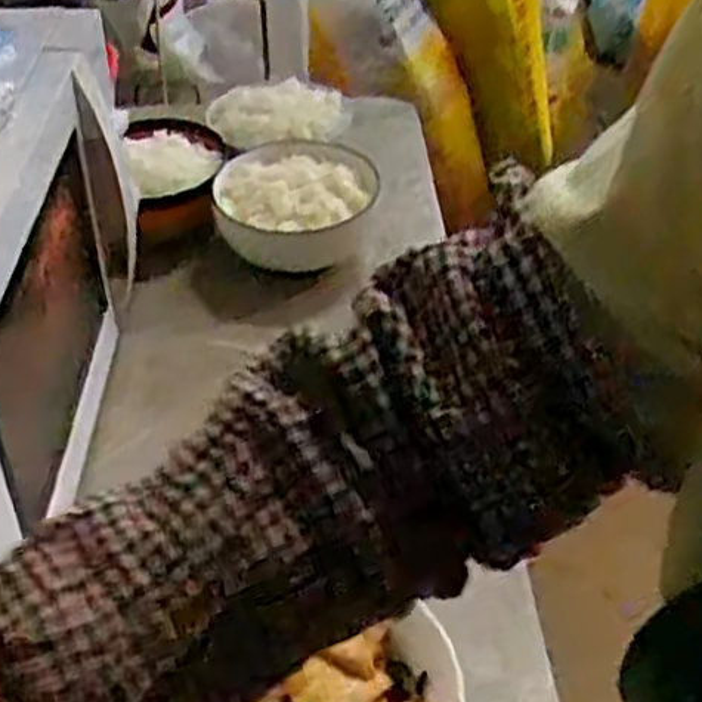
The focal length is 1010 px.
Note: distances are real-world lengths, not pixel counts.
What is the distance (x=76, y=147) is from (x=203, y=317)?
0.764 feet

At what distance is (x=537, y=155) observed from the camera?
2.338m

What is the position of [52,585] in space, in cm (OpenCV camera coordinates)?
(-8.9, 7.0, 29.5)

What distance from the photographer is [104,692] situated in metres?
0.285

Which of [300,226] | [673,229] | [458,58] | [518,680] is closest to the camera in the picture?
[673,229]

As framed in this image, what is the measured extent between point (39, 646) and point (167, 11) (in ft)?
5.383

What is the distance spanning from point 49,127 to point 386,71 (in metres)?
1.329

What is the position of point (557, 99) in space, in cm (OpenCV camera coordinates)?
(48.1, -58.7, 238.3)

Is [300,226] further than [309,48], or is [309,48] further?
[309,48]

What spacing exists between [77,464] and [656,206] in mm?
558

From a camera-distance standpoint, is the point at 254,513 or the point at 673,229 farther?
the point at 254,513

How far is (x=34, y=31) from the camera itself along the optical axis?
742 mm

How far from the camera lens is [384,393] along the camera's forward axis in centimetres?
32.3

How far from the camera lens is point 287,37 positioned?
182.3cm

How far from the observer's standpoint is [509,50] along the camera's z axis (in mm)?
2117

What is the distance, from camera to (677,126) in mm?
272

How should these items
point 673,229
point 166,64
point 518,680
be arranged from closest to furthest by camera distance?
point 673,229 → point 518,680 → point 166,64

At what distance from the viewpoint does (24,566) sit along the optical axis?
0.984ft

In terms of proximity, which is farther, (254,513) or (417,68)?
(417,68)

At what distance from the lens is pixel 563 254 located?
29.2cm

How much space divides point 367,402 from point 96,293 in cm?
53.5

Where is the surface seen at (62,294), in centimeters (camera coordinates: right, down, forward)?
(-22.6, -4.4, 77.6)

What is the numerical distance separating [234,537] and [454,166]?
70.65 inches
